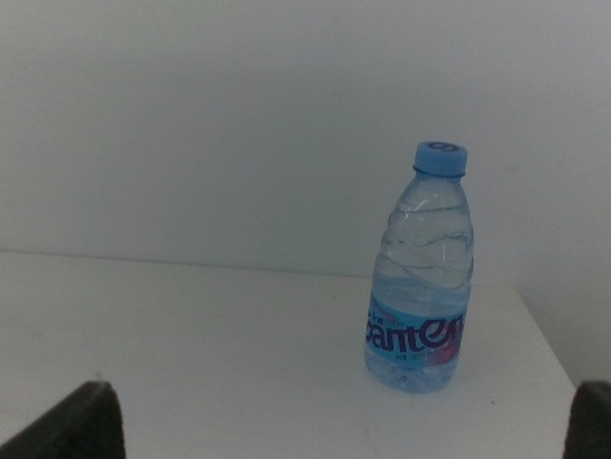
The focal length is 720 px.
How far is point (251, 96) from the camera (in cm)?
58.8
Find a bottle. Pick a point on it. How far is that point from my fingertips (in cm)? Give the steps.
Where the fingertips would meet: at (347, 434), depth: about 11.9 cm
Bottle: at (426, 253), depth: about 43.9 cm
Forward = object depth - fingertip depth = 43.9 - 11.9 = 32.0 cm
Right of the fingertips: about 6.5 cm
Down from the fingertips: about -2.4 cm
Total distance = sqrt(forward^2 + right^2 + down^2) = sqrt(32.0^2 + 6.5^2 + (-2.4)^2) = 32.7 cm
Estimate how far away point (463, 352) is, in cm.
54.0
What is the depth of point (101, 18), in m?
0.565
